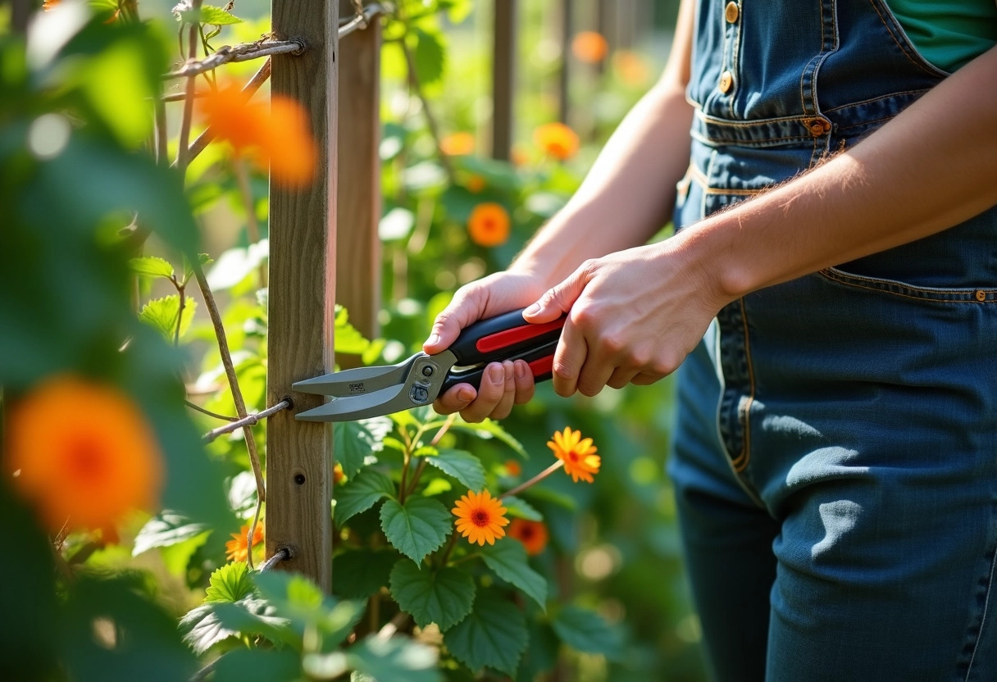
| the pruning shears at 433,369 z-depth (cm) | 81.7 |
